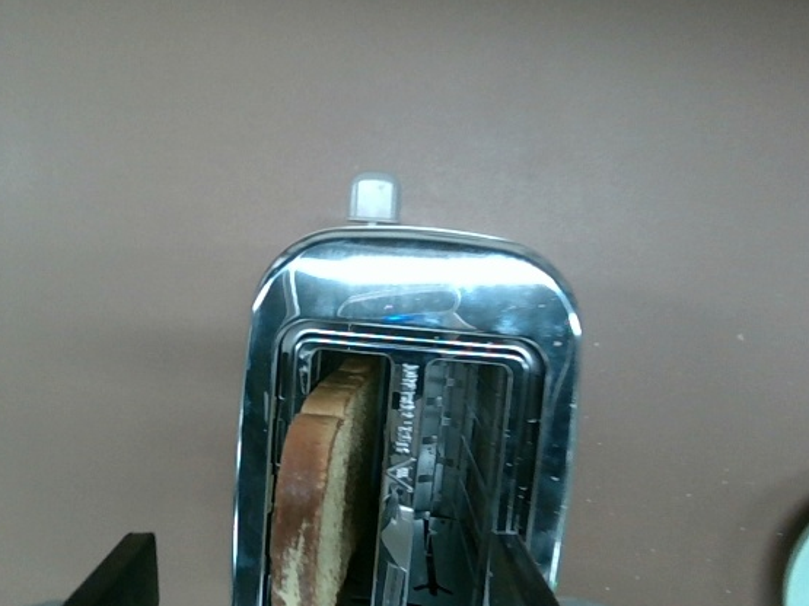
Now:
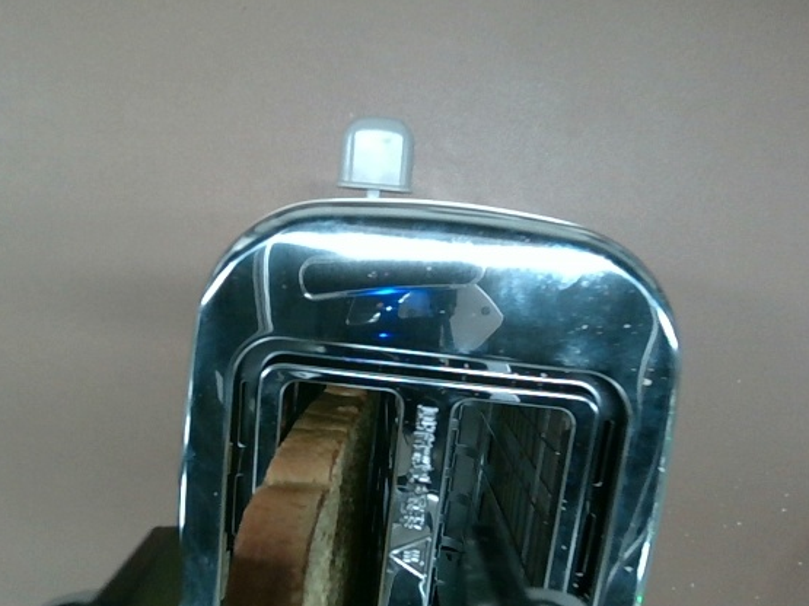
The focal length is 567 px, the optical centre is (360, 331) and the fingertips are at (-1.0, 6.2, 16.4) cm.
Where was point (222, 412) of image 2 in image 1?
[269, 373]
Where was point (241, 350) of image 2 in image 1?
[282, 328]
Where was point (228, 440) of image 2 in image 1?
[273, 394]
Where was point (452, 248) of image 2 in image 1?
[423, 257]
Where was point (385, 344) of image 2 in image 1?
[380, 322]
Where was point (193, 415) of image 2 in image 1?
[249, 375]
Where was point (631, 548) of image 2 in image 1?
[555, 463]
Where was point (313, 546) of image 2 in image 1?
[334, 449]
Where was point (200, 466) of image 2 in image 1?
[254, 412]
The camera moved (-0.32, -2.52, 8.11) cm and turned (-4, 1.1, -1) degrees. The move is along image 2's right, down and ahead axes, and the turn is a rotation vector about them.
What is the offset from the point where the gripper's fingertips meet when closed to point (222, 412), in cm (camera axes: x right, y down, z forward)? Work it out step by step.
In image 1: (269, 373)
Lens distortion: small
Corrected for the turn = (269, 373) rotated by (4, -1.1, 1) degrees = (258, 332)
Parallax in y = 332 - 412 = -80 px
Pixels from centre = 332 - 331 = 1 px
Depth = (focal length · move down - pixels from centre · move ahead) / parallax = (567 · (-2.52) - 1 · 8.11) / (-80) = (-1428.84 - 8.11) / (-80) = -1436.95 / (-80) = 18.0 cm
Right of the camera = (x - centre x) · depth / focal length = (222 - 360) · 18.0 / 567 = -4.4 cm
Down from the camera = (y - centre y) · depth / focal length = (412 - 331) · 18.0 / 567 = 2.6 cm
Offset = (right, down, depth) - fingertips = (-4.4, 2.6, 18.0) - (-1.0, 6.2, 16.4) = (-3.4, -3.6, 1.6) cm
Would closing now pinch that exact spot? no
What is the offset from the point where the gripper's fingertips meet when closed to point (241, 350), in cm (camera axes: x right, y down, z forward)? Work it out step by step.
In image 1: (282, 328)
Lens distortion: small
Corrected for the turn = (282, 328) rotated by (4, -1.1, 1) degrees = (271, 287)
Parallax in y = 287 - 350 = -63 px
Pixels from centre = 287 - 331 = -44 px
Depth = (focal length · move down - pixels from centre · move ahead) / parallax = (567 · (-2.52) - (-44) · 8.11) / (-63) = (-1428.84 - (-356.84)) / (-63) = -1072 / (-63) = 17.0 cm
Right of the camera = (x - centre x) · depth / focal length = (241 - 360) · 17.0 / 567 = -3.6 cm
Down from the camera = (y - centre y) · depth / focal length = (350 - 331) · 17.0 / 567 = 0.6 cm
Offset = (right, down, depth) - fingertips = (-3.6, 0.6, 17.0) - (-1.0, 6.2, 16.4) = (-2.6, -5.6, 0.6) cm
Would closing now pinch that exact spot? no
